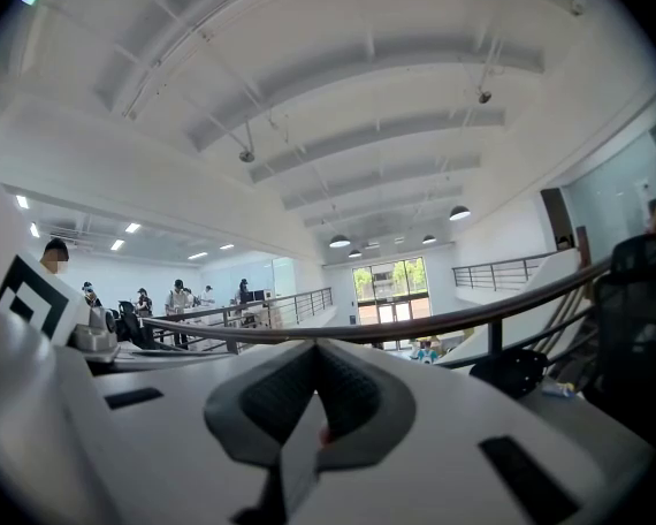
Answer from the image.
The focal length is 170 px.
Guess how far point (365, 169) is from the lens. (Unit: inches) Around 152.4 in.
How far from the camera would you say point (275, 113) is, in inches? Depth: 82.6 in.
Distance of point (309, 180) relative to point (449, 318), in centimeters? The distance is about 414.1 cm.
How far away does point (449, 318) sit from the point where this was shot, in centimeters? Point (449, 318) sits about 63.5 cm away.
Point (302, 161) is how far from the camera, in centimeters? Depth: 311.8 cm.
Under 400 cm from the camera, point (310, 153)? yep
